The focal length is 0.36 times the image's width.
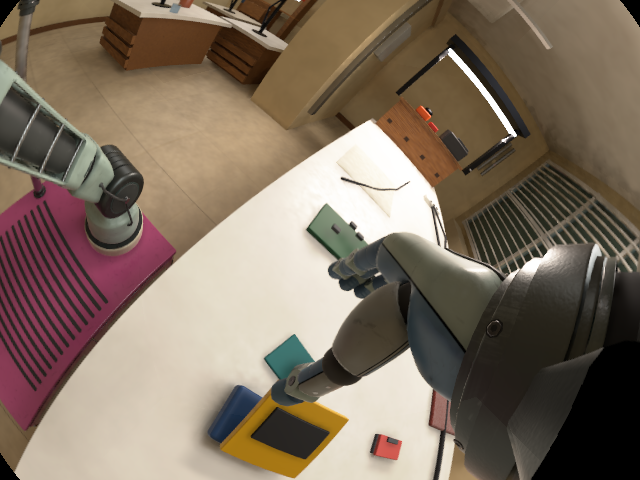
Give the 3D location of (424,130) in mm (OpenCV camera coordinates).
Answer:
(1244, -1304, 2355)

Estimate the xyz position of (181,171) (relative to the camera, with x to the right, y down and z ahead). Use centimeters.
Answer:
(-102.0, -50.5, 144.7)

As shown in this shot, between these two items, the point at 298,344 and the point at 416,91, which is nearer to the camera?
the point at 298,344

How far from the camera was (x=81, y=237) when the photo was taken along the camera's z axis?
40.1 centimetres

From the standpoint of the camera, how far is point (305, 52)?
2.076m

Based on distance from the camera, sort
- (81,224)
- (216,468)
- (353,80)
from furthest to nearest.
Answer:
1. (353,80)
2. (81,224)
3. (216,468)

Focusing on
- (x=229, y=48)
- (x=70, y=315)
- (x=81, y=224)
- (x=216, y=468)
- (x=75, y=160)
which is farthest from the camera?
(x=229, y=48)

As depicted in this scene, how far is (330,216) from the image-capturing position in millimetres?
803

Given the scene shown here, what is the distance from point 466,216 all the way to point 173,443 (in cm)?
565.3

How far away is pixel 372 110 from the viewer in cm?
422.6

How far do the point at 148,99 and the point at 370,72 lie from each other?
11.529 feet

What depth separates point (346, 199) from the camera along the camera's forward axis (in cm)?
98.3

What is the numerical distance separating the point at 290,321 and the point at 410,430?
1.840ft

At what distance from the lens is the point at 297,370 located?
0.100 meters

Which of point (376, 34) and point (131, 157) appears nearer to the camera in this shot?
point (131, 157)

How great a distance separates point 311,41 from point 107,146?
267.3 centimetres

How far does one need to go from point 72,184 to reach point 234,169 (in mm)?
1713

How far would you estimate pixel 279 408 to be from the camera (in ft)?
0.886

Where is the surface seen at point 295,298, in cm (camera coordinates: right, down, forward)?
(-6.0, 14.4, 55.7)

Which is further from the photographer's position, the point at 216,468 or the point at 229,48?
the point at 229,48

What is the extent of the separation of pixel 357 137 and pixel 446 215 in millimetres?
4263

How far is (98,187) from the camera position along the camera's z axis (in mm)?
288

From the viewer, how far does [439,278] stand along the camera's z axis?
6.2cm
